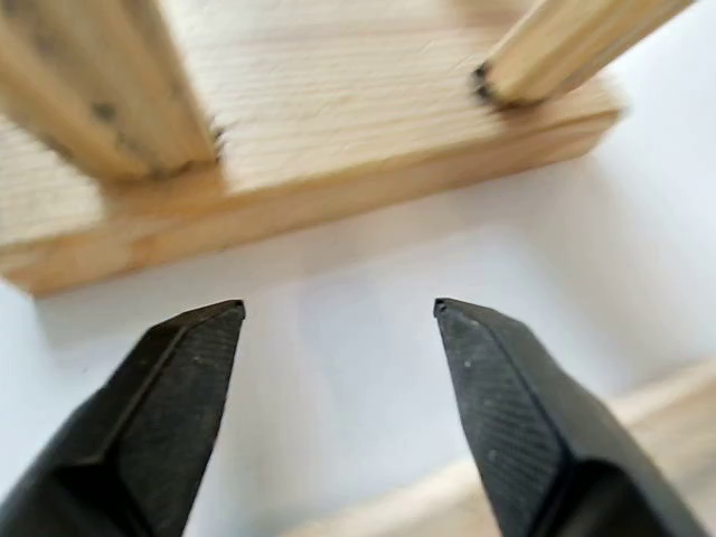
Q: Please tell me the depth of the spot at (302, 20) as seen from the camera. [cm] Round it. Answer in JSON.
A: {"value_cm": 13}
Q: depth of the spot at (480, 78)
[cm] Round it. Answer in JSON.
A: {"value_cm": 14}
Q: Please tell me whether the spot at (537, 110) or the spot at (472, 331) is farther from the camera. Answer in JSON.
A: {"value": "spot at (537, 110)"}
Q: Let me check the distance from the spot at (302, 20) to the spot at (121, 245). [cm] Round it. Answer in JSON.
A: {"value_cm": 11}
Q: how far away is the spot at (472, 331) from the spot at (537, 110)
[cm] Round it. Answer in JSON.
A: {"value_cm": 12}
